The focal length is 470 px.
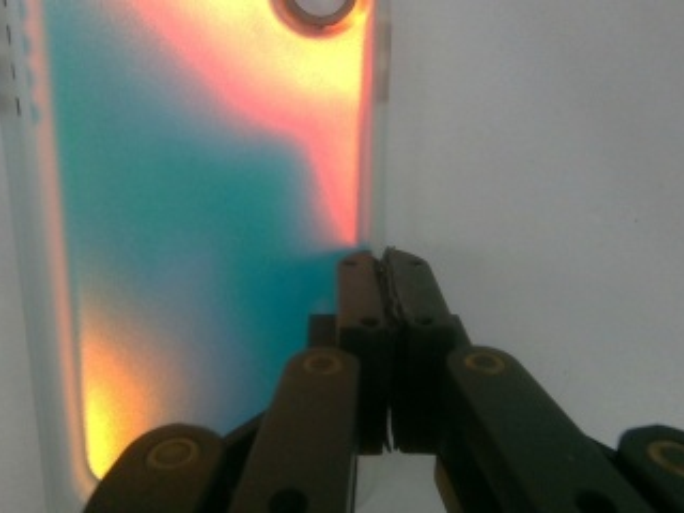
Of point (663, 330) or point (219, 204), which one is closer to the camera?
point (219, 204)

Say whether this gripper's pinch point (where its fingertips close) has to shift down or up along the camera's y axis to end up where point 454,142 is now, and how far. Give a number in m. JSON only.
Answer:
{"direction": "up", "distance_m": 0.034}

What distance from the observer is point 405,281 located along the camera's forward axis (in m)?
0.084

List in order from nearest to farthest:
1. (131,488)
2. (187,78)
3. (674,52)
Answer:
(131,488) → (187,78) → (674,52)

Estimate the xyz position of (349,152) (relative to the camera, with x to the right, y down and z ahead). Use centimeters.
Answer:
(0.2, -2.1, 9.6)

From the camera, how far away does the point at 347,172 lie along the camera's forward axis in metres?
0.092

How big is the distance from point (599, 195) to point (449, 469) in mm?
82

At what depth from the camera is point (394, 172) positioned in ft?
0.372

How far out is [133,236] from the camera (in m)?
0.093

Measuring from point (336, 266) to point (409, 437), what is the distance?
3.5 cm

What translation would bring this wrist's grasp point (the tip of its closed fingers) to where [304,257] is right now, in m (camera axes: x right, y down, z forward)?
(-0.015, -0.006, -0.019)

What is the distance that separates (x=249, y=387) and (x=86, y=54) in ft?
0.238

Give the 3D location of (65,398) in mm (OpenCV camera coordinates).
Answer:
(-61, 31, 101)

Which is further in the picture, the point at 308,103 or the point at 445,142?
the point at 445,142

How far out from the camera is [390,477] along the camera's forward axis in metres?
0.105

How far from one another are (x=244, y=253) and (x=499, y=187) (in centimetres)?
6.5

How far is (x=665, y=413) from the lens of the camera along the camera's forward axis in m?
0.127

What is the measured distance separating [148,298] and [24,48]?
5.2 centimetres

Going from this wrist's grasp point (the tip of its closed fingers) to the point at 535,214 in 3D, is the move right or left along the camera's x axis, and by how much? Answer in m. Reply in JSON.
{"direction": "right", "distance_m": 0.041}

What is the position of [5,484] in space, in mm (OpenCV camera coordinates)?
(-92, 62, 125)

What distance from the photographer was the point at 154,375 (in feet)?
0.324

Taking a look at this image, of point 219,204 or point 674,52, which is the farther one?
point 674,52

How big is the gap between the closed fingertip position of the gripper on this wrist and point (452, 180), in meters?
0.032

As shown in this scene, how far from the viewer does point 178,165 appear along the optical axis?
90 mm

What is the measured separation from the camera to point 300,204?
92 millimetres

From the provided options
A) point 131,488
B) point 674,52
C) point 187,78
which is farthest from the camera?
point 674,52

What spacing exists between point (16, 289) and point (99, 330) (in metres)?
0.035
